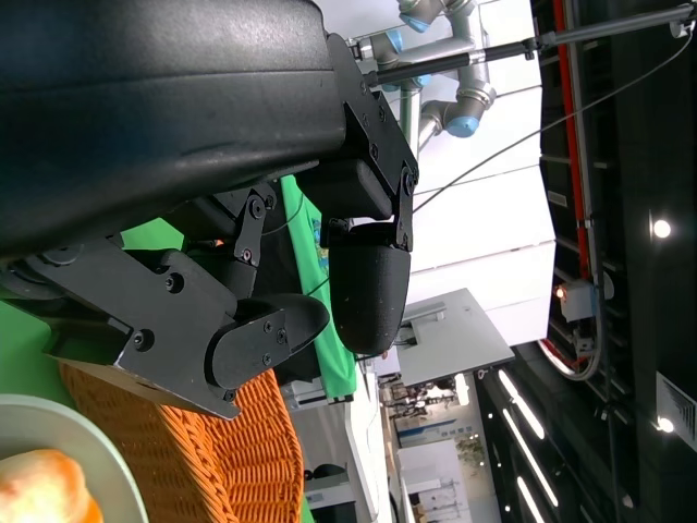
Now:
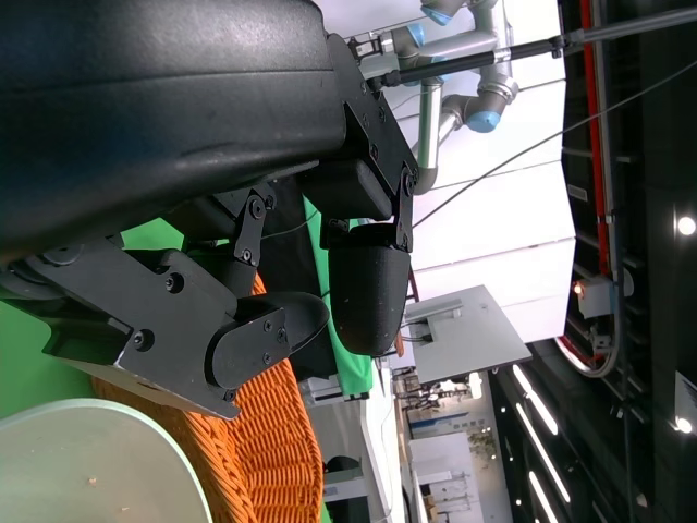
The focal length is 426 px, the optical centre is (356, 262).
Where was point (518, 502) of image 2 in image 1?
[508, 509]
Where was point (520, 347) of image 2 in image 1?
[503, 348]
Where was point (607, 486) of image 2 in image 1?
[593, 489]
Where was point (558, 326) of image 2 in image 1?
[540, 329]
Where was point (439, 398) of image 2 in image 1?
[426, 405]
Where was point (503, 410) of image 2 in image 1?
[490, 416]
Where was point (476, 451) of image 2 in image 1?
[464, 458]
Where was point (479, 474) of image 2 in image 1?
[468, 481]
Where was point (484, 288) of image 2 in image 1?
[467, 291]
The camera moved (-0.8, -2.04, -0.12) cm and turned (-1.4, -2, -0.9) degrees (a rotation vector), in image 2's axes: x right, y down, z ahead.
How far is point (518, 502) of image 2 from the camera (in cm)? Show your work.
Same point in image 1: (508, 509)
Lens distortion: small
With the camera's turn undone = (508, 509) rotated by (1.4, 2, 0.9) degrees = (519, 501)
Disparity in x = 519 - 518 = 1 px, too small to triangulate
Estimated depth ≈ 487.4 cm
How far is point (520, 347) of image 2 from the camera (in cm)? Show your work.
Same point in image 1: (503, 348)
Lens distortion: small
With the camera's turn undone = (503, 348) rotated by (1.4, 2, 0.9) degrees = (518, 341)
Disparity in y = 341 - 347 = -6 px, too small to triangulate
Estimated depth ≈ 132.3 cm
